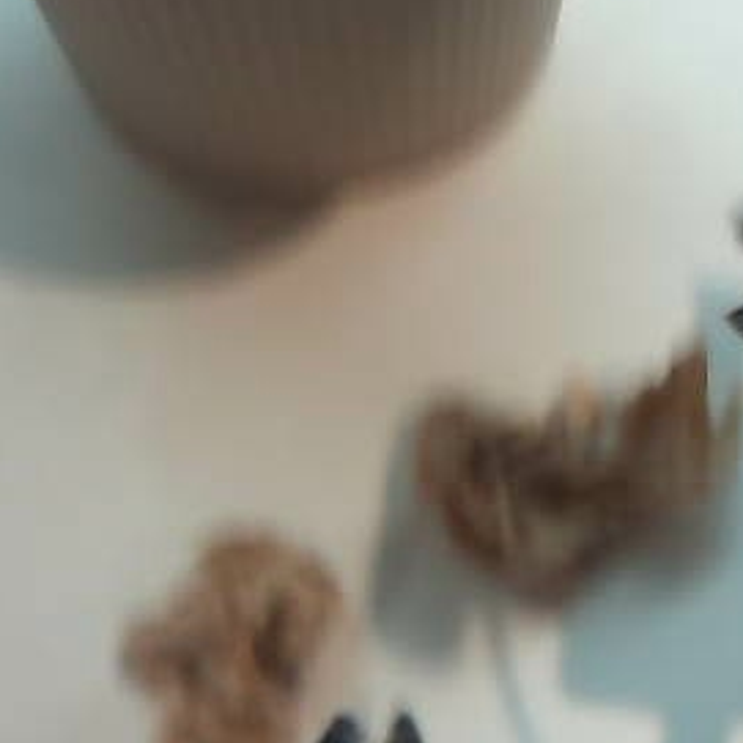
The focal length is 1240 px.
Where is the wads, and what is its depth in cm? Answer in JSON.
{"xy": [234, 642], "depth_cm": 33.5}
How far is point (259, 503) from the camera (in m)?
0.392
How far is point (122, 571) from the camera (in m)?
0.379
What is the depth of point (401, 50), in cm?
38.0
